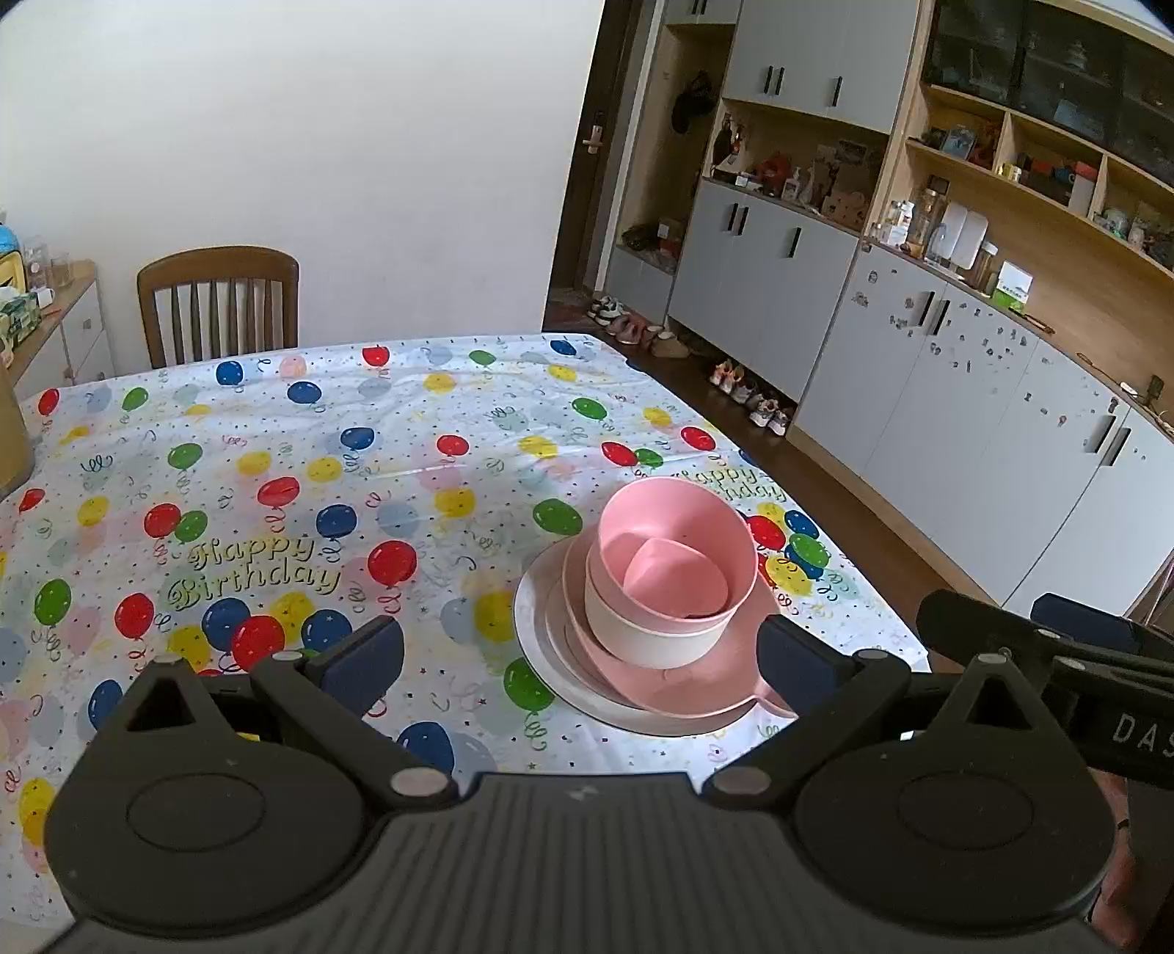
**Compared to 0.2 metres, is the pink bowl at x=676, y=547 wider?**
Nope.

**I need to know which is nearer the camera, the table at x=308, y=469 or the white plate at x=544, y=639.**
white plate

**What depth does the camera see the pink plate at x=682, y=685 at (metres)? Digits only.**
0.367

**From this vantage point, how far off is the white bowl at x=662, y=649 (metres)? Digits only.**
0.353

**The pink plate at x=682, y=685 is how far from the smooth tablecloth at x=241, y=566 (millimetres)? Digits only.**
370

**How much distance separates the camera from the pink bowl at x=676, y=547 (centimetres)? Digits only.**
39.4

